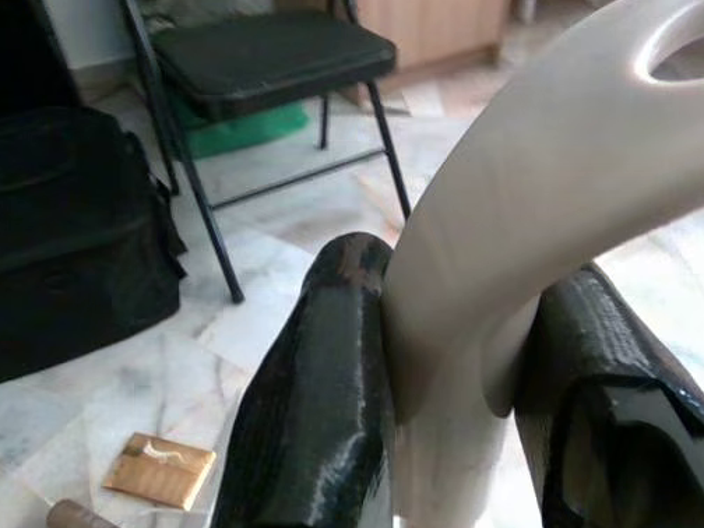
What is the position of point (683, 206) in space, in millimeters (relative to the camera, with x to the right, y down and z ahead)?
(44, -8, 71)

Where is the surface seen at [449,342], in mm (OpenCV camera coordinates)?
(11, 9, 65)

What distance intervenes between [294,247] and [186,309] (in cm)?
25.0

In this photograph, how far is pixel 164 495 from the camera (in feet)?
2.614

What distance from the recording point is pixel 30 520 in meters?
0.800

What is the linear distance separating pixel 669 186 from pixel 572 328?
0.079 ft

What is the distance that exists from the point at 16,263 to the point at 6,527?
1.200 ft

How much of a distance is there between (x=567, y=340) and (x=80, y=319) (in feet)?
3.281

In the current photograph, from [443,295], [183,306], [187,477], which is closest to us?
[443,295]

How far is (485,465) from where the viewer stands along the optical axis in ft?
0.298

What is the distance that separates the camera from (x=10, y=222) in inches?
34.98

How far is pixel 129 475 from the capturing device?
81.9 centimetres

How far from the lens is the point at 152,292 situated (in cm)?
99.4

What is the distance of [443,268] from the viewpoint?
0.205ft

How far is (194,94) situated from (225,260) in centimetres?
30.0

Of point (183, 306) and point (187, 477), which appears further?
point (183, 306)

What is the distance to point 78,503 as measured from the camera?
30.60 inches

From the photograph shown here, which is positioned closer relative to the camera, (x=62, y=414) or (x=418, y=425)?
(x=418, y=425)

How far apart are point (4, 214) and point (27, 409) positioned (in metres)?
0.311

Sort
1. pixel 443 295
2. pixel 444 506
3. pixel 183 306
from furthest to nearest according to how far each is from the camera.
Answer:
pixel 183 306
pixel 444 506
pixel 443 295

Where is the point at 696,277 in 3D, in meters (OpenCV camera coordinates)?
(0.689, 0.026, 1.087)

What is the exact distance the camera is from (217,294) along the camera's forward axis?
108.9cm

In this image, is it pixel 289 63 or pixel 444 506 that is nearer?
pixel 444 506
